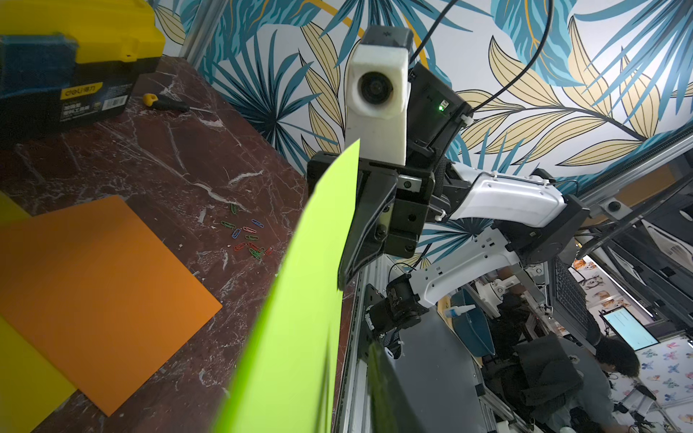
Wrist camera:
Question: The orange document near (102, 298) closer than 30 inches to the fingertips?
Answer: yes

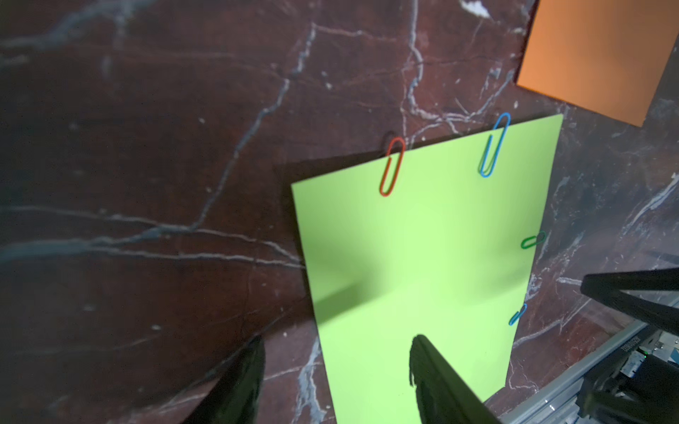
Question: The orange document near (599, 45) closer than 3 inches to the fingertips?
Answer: no

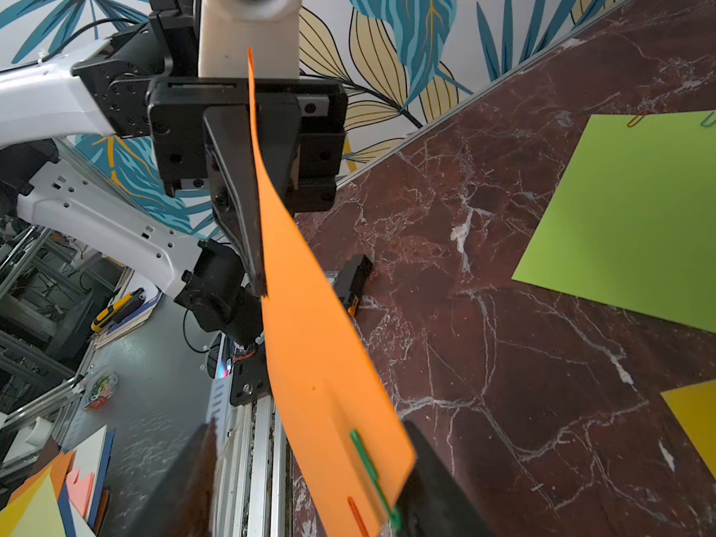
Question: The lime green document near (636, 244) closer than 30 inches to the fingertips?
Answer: yes

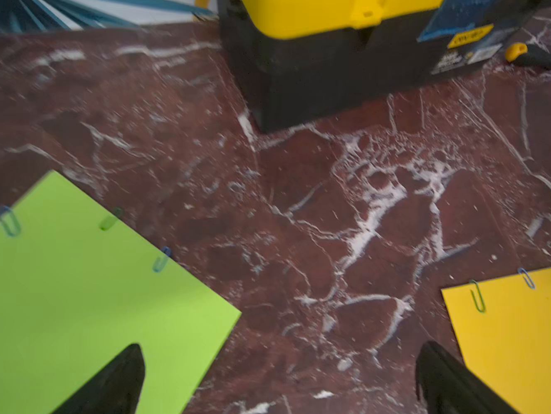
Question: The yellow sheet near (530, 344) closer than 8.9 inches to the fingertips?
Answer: no

